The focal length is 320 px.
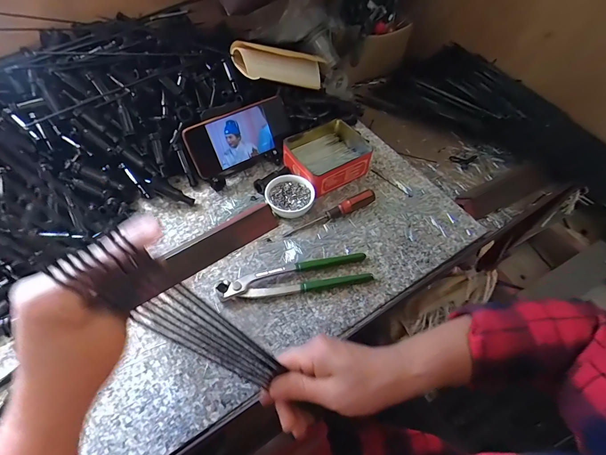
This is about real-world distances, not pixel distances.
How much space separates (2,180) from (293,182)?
1.289 feet

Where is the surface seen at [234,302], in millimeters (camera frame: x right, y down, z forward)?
(-86, 94, 398)

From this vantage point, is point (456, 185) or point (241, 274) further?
point (456, 185)

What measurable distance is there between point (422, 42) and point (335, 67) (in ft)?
0.722

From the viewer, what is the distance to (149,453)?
0.306 m

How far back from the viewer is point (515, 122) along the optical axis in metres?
0.617

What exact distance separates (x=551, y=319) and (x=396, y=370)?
15.5 cm

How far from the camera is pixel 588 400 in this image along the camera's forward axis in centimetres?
24.5

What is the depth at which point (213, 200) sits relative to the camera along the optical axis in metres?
0.496

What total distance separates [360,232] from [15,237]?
1.461 feet

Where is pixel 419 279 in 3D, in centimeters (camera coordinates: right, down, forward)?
(15.8, 7.0, 43.1)

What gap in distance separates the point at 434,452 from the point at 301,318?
25.6cm

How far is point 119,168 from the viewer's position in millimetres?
478

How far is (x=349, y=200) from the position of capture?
18.80 inches

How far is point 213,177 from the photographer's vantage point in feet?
1.629

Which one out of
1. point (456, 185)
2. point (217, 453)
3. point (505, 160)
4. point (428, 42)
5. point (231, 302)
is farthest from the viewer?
point (428, 42)

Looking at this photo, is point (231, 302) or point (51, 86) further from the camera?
point (51, 86)

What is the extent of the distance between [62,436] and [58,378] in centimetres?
3.6

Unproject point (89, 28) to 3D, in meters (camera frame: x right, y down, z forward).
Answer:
(-0.348, -0.324, 0.516)

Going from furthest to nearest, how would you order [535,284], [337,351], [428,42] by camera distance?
[535,284] > [428,42] > [337,351]

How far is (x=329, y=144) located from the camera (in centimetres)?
58.5

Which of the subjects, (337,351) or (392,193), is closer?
(337,351)

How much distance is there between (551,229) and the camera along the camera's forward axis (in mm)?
1391
